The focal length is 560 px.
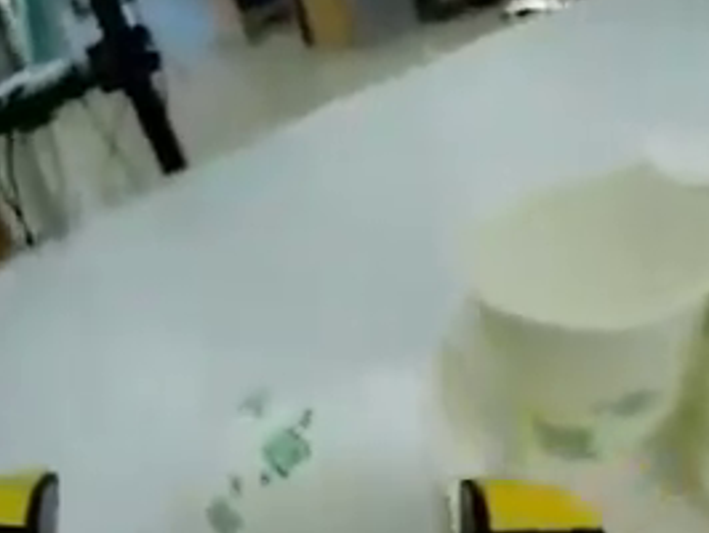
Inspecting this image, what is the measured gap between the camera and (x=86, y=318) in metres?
0.34

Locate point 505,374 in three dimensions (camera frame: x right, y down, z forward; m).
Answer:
(0.038, 0.027, 0.135)

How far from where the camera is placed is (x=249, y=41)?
5201 millimetres

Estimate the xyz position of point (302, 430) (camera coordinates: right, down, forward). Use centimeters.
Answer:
(-1.3, 4.4, 14.7)

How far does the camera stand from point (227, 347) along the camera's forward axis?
0.28 m

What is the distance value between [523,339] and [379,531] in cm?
5.8

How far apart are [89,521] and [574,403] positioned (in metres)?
0.18

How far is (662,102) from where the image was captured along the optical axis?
1.309ft

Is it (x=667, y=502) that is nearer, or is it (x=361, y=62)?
(x=667, y=502)

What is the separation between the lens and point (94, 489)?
0.683 ft

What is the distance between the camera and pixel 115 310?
339 mm

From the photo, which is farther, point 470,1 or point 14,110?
point 470,1

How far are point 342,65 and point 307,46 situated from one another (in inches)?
35.98

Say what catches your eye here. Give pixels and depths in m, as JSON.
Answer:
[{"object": "white table", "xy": [251, 254], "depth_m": 0.362}]

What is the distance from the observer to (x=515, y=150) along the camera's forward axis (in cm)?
39.2

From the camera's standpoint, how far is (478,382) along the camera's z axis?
13.7cm

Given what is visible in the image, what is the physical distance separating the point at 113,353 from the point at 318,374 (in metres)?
0.13

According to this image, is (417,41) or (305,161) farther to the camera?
(417,41)
